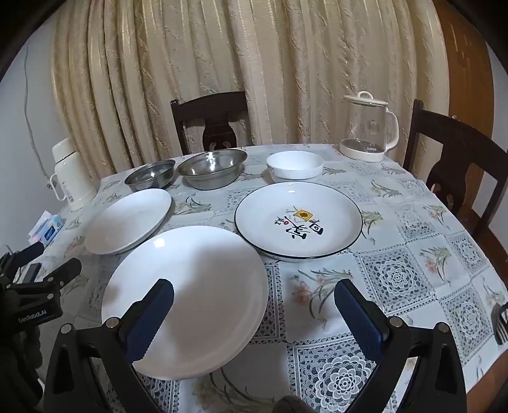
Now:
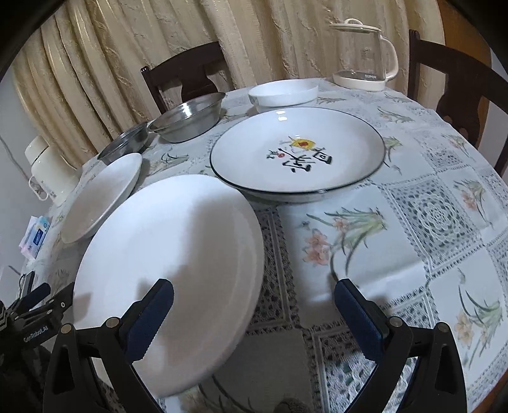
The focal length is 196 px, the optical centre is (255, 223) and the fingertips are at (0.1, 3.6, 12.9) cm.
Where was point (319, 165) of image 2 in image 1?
[313, 235]
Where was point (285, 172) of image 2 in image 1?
[287, 237]
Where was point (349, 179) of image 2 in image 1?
[332, 250]
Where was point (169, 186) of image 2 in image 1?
[196, 232]
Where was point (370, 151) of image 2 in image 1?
[352, 227]
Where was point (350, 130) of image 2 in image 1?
[340, 207]
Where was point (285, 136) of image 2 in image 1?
[291, 205]
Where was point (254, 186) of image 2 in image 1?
[264, 245]
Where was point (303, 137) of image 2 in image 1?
[304, 208]
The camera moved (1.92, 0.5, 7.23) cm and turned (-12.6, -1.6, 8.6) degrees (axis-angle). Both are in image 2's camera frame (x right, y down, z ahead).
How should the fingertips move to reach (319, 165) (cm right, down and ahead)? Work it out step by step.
In image 1: (313, 235)
Lens distortion: too large to triangulate
Estimated depth ≈ 18.4 cm
Right of the camera ≈ 6.5 cm
Down from the camera ≈ -5.8 cm
Offset = (right, down, depth) − fingertips = (6.5, -5.8, 18.4) − (0.1, 3.6, 12.9) = (6.4, -9.4, 5.5) cm
Between the fingers? no
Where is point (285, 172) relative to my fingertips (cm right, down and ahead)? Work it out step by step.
In image 1: (287, 237)
Lens distortion: too large to triangulate
Estimated depth ≈ 18.8 cm
Right of the camera ≈ 2.9 cm
Down from the camera ≈ -5.1 cm
Offset = (right, down, depth) − fingertips = (2.9, -5.1, 18.8) − (0.1, 3.6, 12.9) = (2.8, -8.7, 5.9) cm
Between the fingers? no
